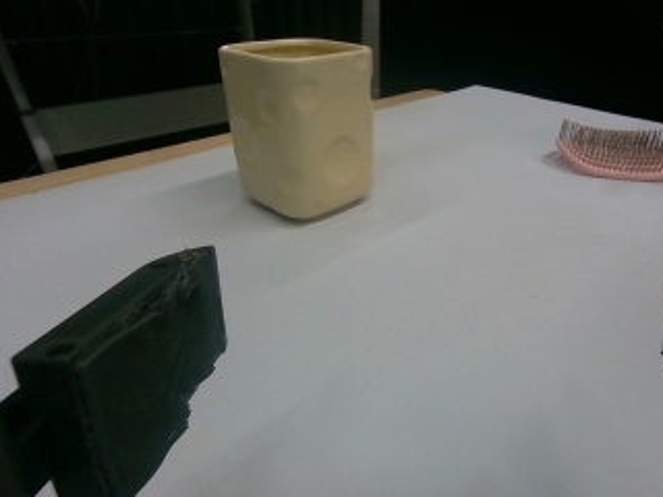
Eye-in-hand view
**Swinging the camera right or left would put the hairbrush farther from the centre of view. Which is it?**
left

**If the image is rotated 180 degrees, which side of the cup does the hairbrush end up on: left or right?**
left

**Consider two claims. First: the cup is farther from the lens than the hairbrush. Second: the hairbrush is farther from the lens than the cup. Which one is wrong, the second claim or the first claim?**
the first claim

**In a depth image where larger numbers mean farther from the camera, which would have the smaller value, the hairbrush or the cup?**
the cup

